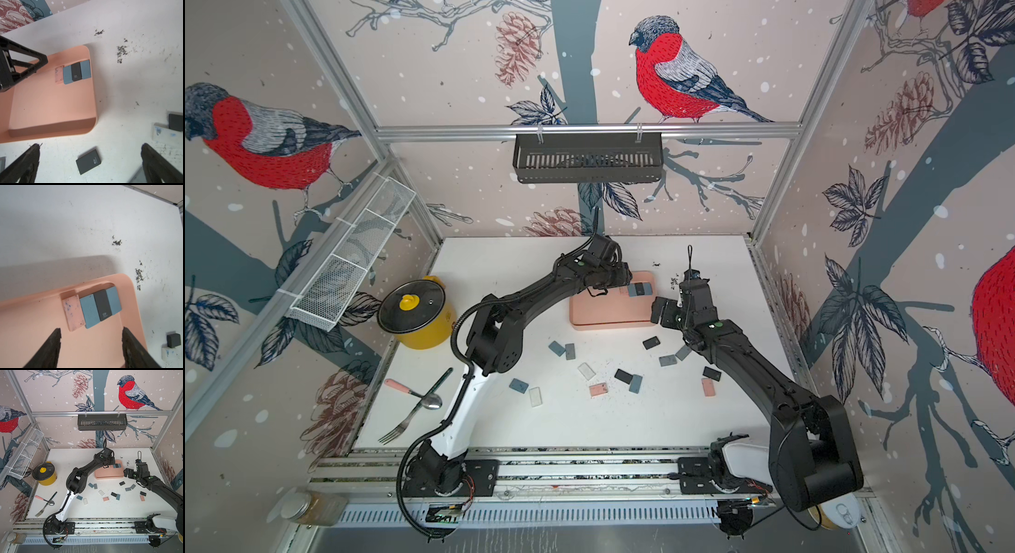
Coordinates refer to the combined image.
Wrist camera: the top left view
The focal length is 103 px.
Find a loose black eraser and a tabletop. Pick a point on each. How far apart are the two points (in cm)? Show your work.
Loose black eraser: at (88, 161), depth ~ 19.8 cm
Tabletop: at (150, 79), depth ~ 21.8 cm
Difference in the image plane ~ 20.0 cm
Depth difference = 21.8 - 19.8 = 2.0 cm
Straight-line distance = sqrt(difference in the image plane**2 + depth difference**2) = sqrt(20.0**2 + 2.0**2) = 20.1 cm
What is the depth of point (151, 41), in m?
0.24
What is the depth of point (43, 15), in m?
0.41
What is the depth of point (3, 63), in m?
0.14
